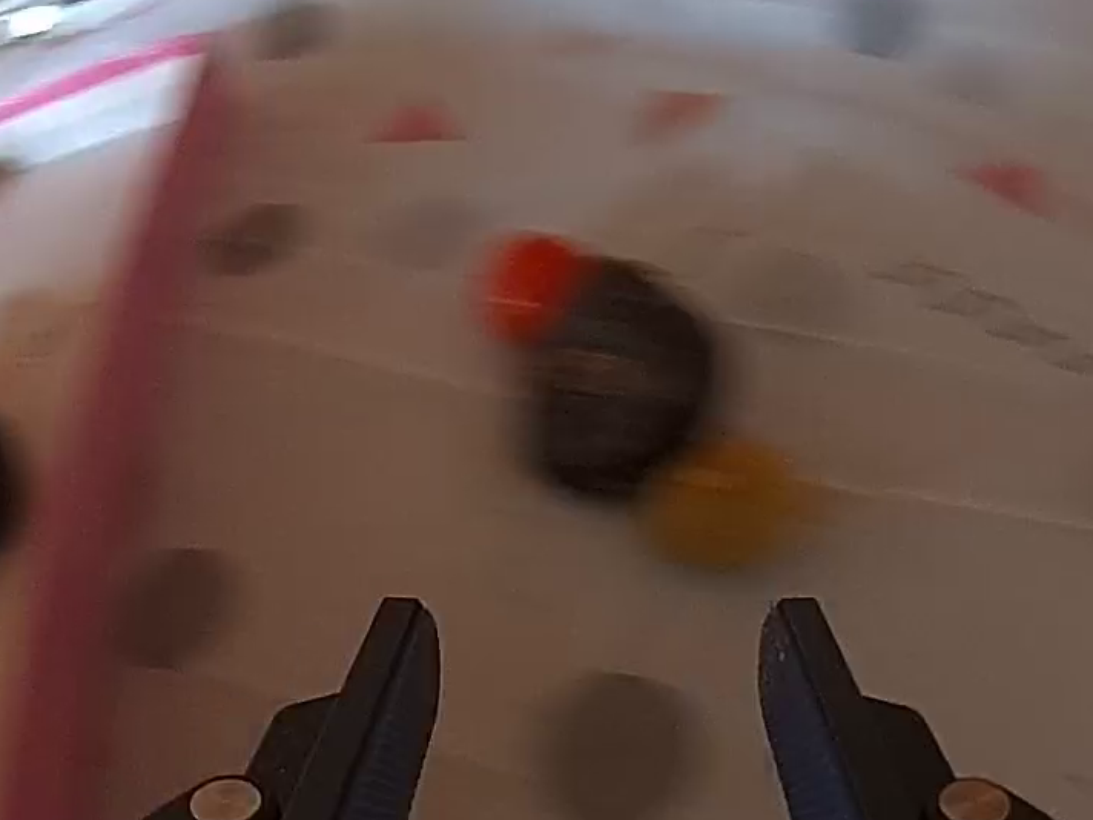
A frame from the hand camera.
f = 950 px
Q: Width across the yellow fruit seen at (x=726, y=505), please. In centimeters, please. Answer in JSON.
A: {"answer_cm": 2.9}
Q: Tell which is farther away: the small red fruit seen at (x=530, y=283) or the dark fruit seen at (x=619, y=390). Answer in JSON.
A: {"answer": "small red fruit"}
Q: Please identify which of the yellow fruit seen at (x=726, y=505) and the tray seen at (x=128, y=375) is nearest the camera. Answer in JSON.
A: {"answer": "yellow fruit"}
